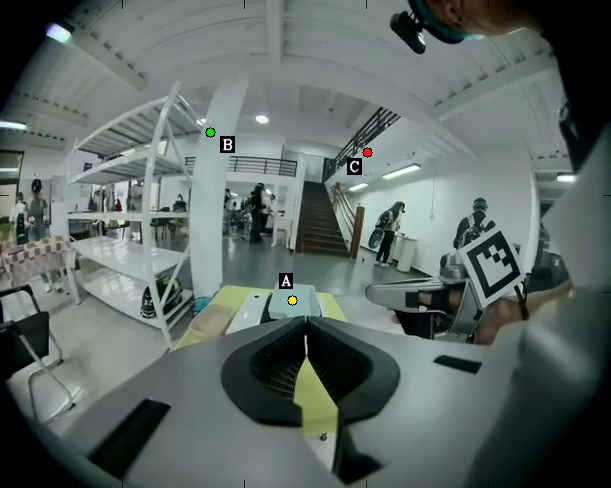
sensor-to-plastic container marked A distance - 0.54 m.
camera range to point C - 2.82 m.
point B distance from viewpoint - 0.94 m.
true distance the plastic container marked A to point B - 1.48 m.
